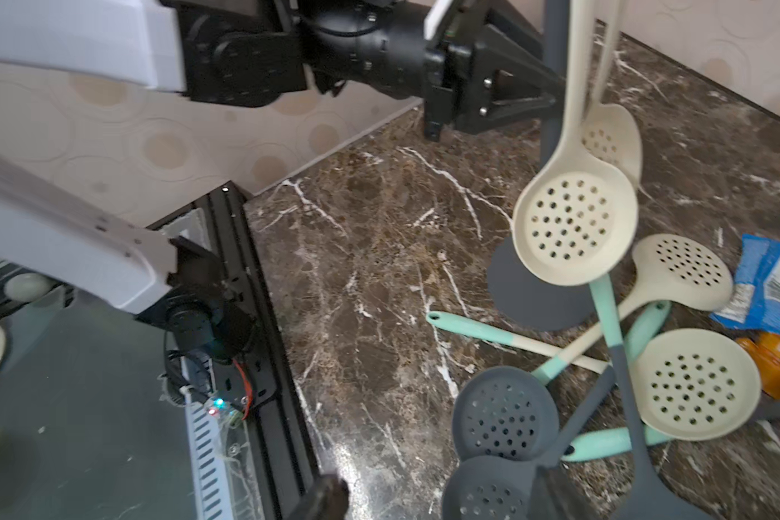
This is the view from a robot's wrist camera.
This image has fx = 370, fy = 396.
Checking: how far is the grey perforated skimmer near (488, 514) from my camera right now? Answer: 12.6 in
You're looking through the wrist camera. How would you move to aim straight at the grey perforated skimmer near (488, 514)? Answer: Right by 1.6 in; down by 8.8 in
